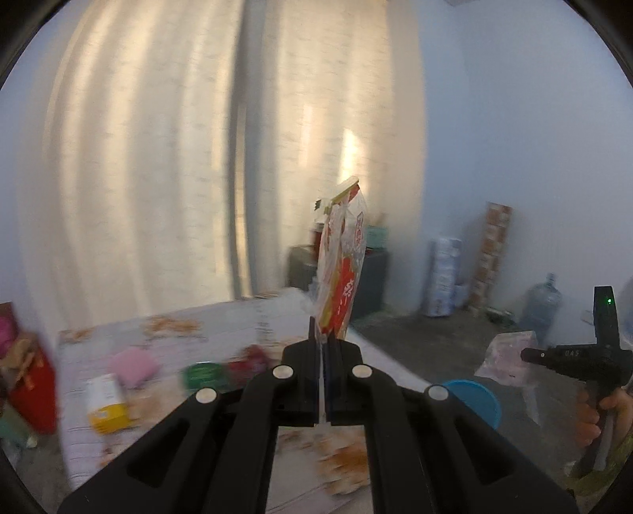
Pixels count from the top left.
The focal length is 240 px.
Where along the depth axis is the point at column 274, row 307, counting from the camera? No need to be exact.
about 598 mm
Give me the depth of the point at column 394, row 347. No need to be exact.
about 1163 mm
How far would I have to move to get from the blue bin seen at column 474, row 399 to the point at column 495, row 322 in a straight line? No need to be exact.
about 967 mm
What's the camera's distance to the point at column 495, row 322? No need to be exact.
about 1295 mm
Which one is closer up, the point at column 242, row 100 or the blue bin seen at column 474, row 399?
the blue bin seen at column 474, row 399
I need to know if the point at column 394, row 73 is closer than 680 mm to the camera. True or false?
false
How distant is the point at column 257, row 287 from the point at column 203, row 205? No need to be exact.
about 489 mm
